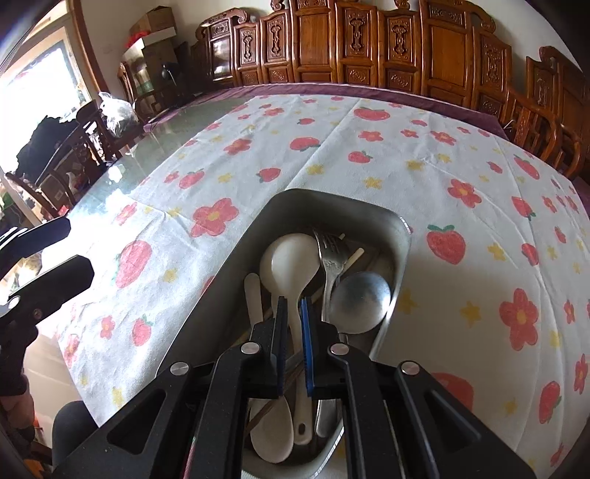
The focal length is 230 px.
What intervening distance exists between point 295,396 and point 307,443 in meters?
0.040

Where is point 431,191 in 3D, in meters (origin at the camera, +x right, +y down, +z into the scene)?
(0.179, -0.075, 0.249)

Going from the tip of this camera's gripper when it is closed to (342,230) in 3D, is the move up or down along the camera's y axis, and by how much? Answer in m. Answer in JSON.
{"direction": "up", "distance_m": 0.054}

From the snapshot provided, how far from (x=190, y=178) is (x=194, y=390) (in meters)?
0.362

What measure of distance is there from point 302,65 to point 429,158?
1.131 m

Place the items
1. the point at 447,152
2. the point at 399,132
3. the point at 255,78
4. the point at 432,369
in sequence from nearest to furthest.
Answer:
the point at 432,369
the point at 447,152
the point at 399,132
the point at 255,78

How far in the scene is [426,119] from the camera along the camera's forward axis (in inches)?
14.88

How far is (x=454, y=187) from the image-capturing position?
24.7 centimetres

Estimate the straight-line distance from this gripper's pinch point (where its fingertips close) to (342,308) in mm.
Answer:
45

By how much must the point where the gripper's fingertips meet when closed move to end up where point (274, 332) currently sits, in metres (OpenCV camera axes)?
(-0.009, 0.000, -0.036)

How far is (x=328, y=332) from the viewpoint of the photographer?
0.096 m

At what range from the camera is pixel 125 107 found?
1122 millimetres

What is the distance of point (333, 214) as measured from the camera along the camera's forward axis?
203 mm

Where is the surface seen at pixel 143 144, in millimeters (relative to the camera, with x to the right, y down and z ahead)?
(-490, -342, 567)

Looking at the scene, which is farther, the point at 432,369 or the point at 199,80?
the point at 199,80

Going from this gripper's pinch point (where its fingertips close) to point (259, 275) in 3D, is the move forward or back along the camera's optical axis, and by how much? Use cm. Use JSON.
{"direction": "forward", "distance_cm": 6.3}

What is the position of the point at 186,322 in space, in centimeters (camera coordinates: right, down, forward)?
(-7.4, 5.1, 13.9)

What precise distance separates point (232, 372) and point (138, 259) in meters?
0.273

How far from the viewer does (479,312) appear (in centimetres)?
15.4

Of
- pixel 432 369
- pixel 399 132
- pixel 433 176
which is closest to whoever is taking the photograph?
pixel 432 369

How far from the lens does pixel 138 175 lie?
420 mm

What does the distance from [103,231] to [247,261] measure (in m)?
0.351

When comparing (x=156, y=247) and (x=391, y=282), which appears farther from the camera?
(x=156, y=247)

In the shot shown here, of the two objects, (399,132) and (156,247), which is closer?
(156,247)

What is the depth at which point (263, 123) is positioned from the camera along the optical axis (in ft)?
1.424

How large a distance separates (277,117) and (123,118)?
1.581 m

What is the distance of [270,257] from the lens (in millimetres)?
184
